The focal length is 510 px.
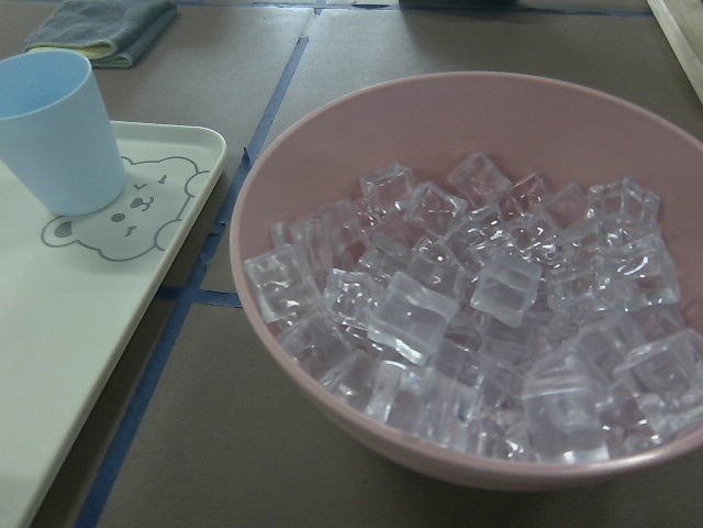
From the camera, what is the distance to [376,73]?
0.46m

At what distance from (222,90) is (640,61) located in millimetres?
369

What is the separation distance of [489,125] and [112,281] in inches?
9.28

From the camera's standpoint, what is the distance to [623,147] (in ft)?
0.80

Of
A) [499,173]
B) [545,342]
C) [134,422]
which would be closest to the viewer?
[545,342]

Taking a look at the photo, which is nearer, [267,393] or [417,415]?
[417,415]

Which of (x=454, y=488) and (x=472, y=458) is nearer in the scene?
(x=472, y=458)

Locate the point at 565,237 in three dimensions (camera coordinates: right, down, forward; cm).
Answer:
(10.1, -1.4, 24.2)

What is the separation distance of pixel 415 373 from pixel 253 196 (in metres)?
0.10

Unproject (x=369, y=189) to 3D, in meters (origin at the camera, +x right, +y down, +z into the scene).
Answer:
(0.009, -0.041, 0.269)

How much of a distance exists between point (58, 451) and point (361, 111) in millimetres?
216

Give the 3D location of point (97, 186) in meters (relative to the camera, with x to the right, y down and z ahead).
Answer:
(-0.169, -0.053, 0.339)

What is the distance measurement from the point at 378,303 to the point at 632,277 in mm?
111

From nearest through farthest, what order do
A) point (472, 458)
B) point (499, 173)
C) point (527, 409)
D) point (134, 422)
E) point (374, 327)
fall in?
point (472, 458) → point (527, 409) → point (374, 327) → point (134, 422) → point (499, 173)

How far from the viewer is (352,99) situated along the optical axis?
25.3 centimetres

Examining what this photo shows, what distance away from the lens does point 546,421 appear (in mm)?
157

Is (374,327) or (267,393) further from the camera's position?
(267,393)

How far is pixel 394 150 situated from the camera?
0.27 m

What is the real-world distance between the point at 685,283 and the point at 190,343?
0.24 metres

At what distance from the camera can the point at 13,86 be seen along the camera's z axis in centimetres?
32.4

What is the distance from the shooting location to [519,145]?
27.3cm

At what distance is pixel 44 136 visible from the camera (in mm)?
298

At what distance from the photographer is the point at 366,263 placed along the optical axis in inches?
9.29
